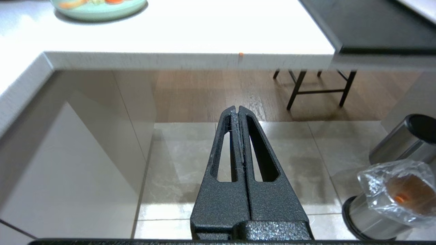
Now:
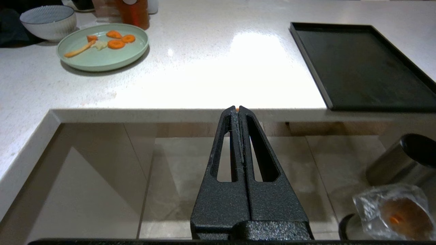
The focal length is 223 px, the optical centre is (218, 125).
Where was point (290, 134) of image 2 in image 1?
[292, 120]
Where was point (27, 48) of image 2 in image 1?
[20, 4]
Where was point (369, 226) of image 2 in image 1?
[374, 201]
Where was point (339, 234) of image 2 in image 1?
[343, 216]
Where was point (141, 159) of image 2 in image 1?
[140, 138]
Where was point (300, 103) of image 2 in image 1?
[307, 48]
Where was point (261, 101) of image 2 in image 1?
[266, 47]
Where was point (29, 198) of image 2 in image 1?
[20, 143]
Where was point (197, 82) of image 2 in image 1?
[198, 30]
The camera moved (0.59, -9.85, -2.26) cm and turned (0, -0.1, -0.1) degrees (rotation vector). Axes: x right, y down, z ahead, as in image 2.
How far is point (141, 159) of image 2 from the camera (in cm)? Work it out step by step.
Match in image 1: (140, 138)
Lens distortion: small
With the camera's turn undone = (140, 138) rotated by (0, 0.1, 0.1) degrees = (140, 138)
Disparity in y = 138 − 159 = -21 px
Pixels from centre = 138 − 125 = 13 px
Depth = (focal length × move down − pixels from centre × move ahead) / disparity = (223 × (-9.85) − 13 × (-2.26)) / (-21) = (-2196.55 − (-29.38)) / (-21) = -2167.17 / (-21) = 103.2 cm
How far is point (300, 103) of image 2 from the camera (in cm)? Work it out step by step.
Match in image 1: (307, 48)
Lens distortion: small
With the camera's turn undone = (307, 48) rotated by (0, 0.1, 0.1) degrees = (308, 48)
Disparity in y = 48 − 103 = -55 px
Pixels from centre = 48 − 125 = -77 px
Depth = (focal length × move down − pixels from centre × move ahead) / disparity = (223 × (-9.85) − (-77) × (-2.26)) / (-55) = (-2196.55 − 174.02) / (-55) = -2370.57 / (-55) = 43.1 cm
